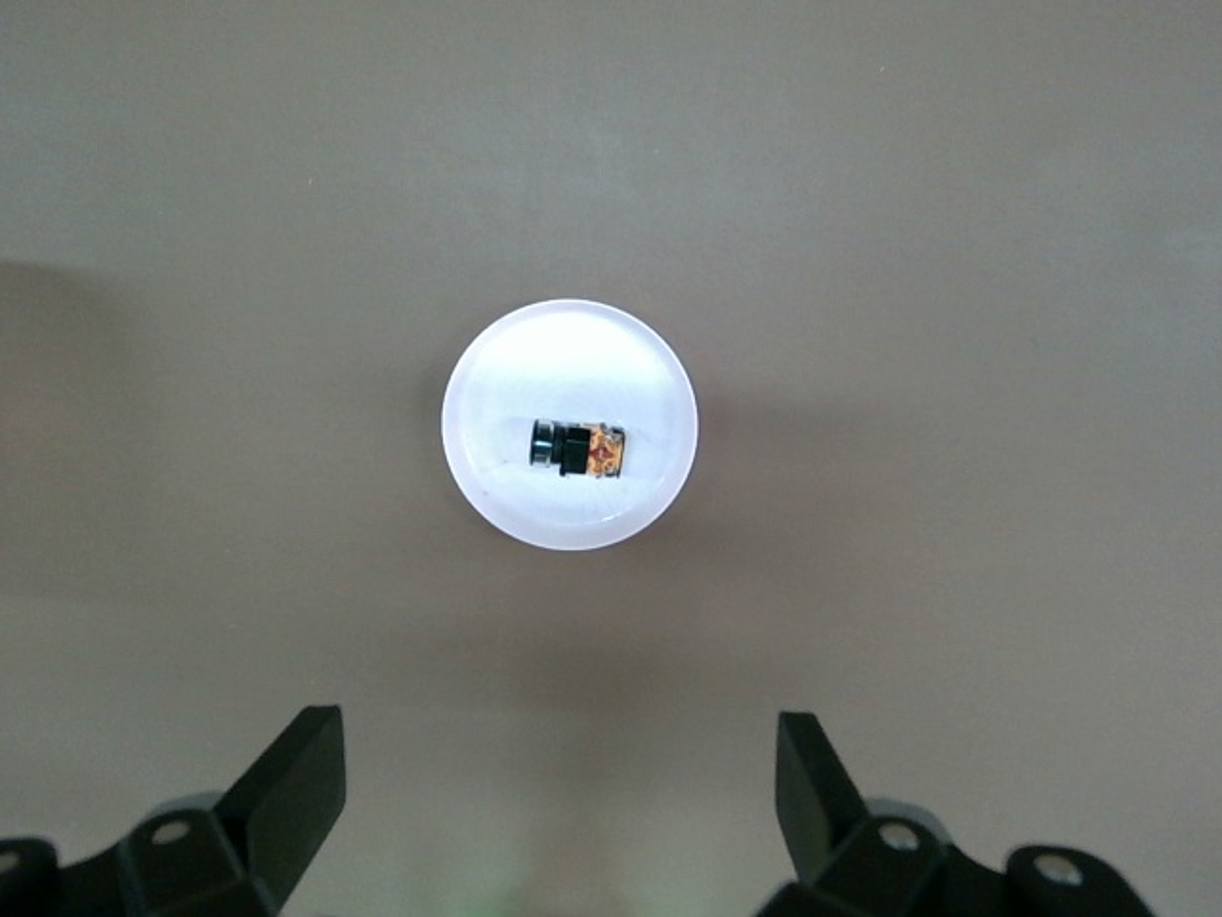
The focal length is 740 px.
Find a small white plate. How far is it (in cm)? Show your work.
Position in the image: (569, 362)
Edge pixels: (442, 425), (697, 425)
Apparent size = 697 - 442 = 255 px
Physical size ≈ 18.6 cm
Distance from the camera = focal length · physical size / apparent size = 740 · 18.6 / 255 = 54.0 cm
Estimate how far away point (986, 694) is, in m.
0.609
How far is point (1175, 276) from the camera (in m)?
0.531
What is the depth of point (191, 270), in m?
0.526
